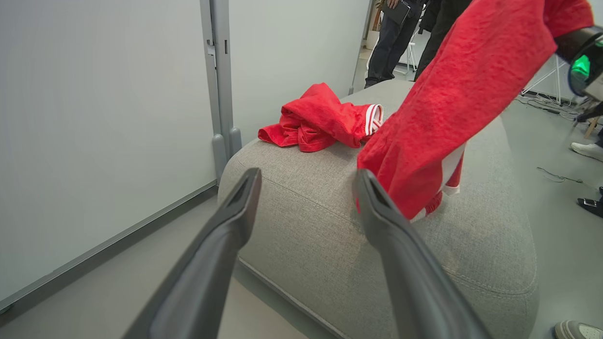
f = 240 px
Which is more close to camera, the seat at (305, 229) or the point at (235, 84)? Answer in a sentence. In the depth comparison of the seat at (305, 229) and the point at (235, 84), the closer one is the seat at (305, 229).
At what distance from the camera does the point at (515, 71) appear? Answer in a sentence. Measured from the camera, the point at (515, 71) is 15.0cm away.
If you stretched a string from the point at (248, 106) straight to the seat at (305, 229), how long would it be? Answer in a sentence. As the crow flies, the point at (248, 106) to the seat at (305, 229) is 54.9cm.
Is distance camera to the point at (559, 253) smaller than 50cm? No
